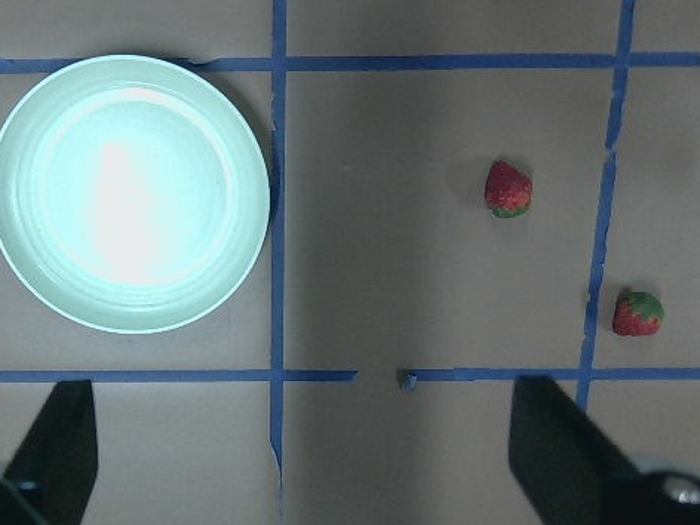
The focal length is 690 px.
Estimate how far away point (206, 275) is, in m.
0.507
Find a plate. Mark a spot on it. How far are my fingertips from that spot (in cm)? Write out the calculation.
Where the fingertips would meet: pixel (302, 397), depth ≈ 15.9 cm
Plate: pixel (129, 187), depth ≈ 49.7 cm
Forward = object depth - fingertip depth = 49.7 - 15.9 = 33.8 cm
Right of the fingertips ≈ -9.9 cm
Down from the fingertips ≈ -6.8 cm
Straight-line distance = √(forward² + right² + down²) = √(33.8² + (-9.9)² + (-6.8)²) = 35.9 cm
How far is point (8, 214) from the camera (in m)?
0.491
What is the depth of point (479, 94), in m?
0.484
